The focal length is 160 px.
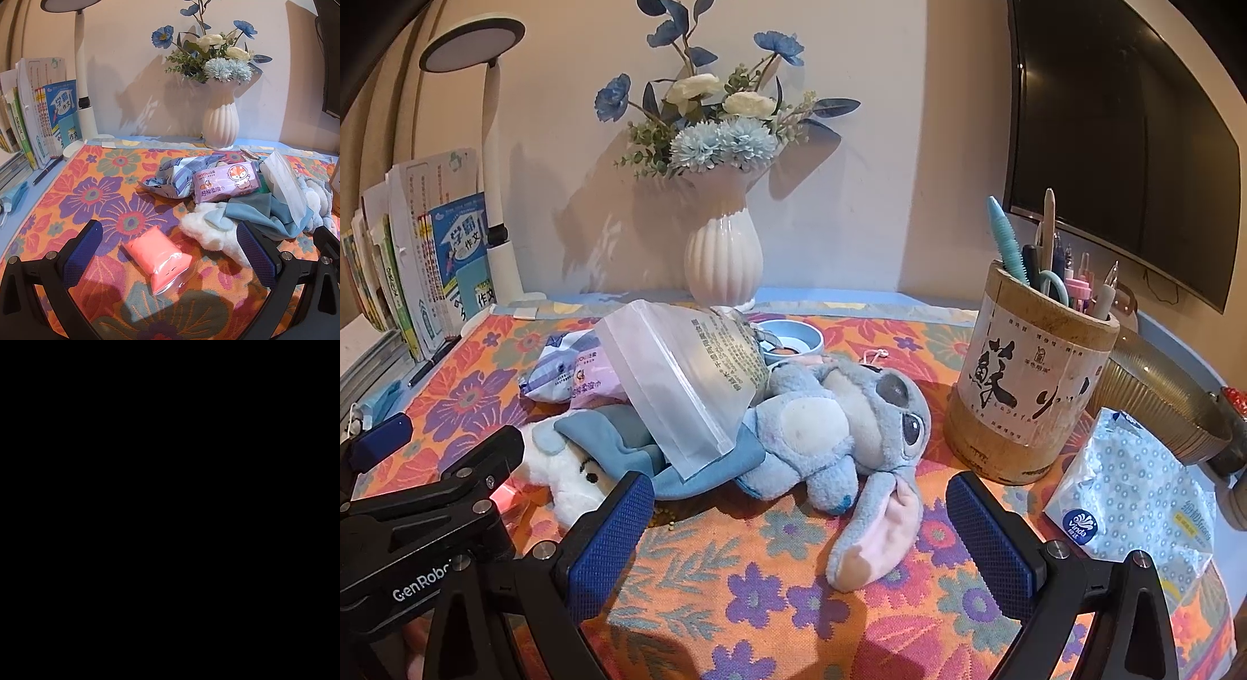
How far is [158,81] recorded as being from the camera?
0.398 m

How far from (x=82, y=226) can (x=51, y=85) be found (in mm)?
366

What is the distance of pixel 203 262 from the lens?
0.472ft

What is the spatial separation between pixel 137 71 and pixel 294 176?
43.8cm

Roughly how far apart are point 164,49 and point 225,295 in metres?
0.506

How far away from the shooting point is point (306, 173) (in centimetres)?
27.5

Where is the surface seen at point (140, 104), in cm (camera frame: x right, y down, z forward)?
(-8.5, -19.0, 43.6)

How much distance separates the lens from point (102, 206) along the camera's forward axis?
0.703 ft

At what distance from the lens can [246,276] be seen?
0.404 feet

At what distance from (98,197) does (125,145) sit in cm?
20.0

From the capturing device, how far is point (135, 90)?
1.358 feet

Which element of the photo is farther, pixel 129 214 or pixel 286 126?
pixel 286 126

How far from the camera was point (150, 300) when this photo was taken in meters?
0.109

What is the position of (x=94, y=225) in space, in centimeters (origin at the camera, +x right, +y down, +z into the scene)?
(-5.1, 3.7, 9.5)

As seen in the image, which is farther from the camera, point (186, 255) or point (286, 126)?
point (286, 126)

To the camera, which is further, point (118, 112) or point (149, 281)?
point (118, 112)

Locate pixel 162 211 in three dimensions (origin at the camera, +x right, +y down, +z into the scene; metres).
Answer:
(-0.010, 0.054, 0.207)

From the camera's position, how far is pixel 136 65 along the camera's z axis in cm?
37.4

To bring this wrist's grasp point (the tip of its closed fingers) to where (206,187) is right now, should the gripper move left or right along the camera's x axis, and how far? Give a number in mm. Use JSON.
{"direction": "right", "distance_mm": 45}

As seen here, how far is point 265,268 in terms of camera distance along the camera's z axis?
0.061 m

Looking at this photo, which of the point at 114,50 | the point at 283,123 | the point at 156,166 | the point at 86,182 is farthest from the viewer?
the point at 283,123

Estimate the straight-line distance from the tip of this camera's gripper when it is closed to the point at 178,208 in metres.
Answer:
0.084

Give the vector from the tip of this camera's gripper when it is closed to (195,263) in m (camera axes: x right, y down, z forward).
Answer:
(0.028, 0.057, 0.013)

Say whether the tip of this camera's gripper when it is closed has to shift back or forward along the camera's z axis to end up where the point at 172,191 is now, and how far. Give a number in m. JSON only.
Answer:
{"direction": "forward", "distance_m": 0.056}

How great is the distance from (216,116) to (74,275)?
35.8cm

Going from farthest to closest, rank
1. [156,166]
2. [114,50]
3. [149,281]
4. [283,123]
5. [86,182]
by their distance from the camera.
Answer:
[283,123] → [114,50] → [156,166] → [86,182] → [149,281]
